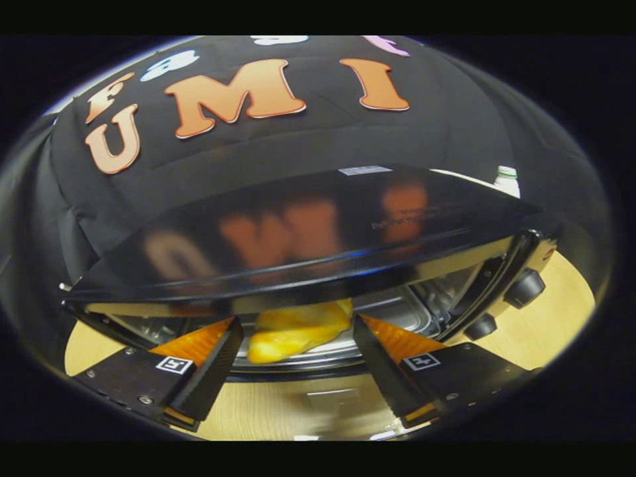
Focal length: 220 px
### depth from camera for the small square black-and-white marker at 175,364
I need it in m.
0.062 m

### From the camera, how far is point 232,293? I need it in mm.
93 mm

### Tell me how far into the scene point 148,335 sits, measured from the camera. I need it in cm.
14.6 cm

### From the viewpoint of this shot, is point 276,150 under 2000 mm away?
yep

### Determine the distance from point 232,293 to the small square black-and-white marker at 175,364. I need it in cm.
5.0 cm

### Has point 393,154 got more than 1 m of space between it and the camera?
nope

